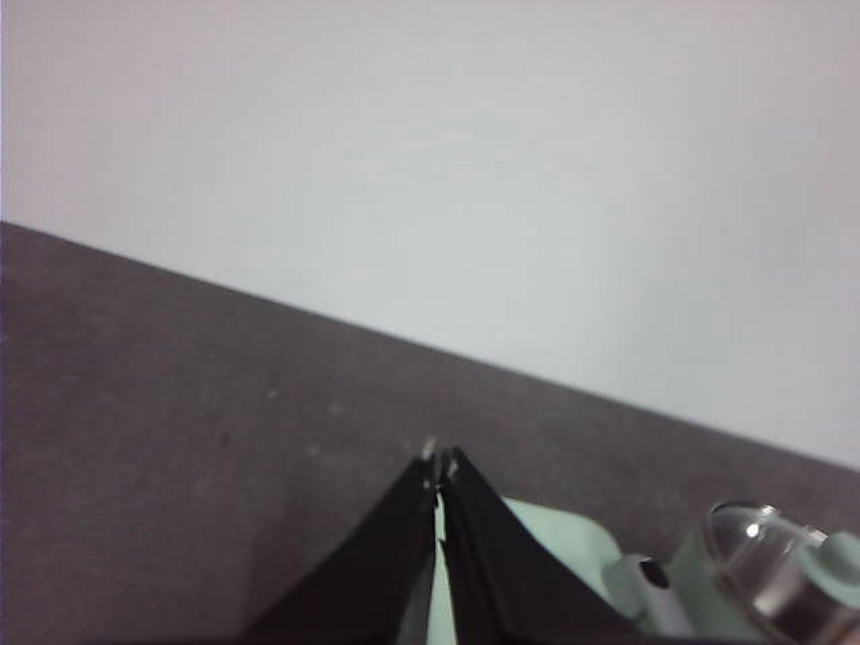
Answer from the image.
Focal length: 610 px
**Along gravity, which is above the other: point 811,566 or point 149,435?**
point 811,566

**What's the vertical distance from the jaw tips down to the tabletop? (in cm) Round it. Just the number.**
29

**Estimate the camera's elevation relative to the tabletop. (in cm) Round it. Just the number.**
37

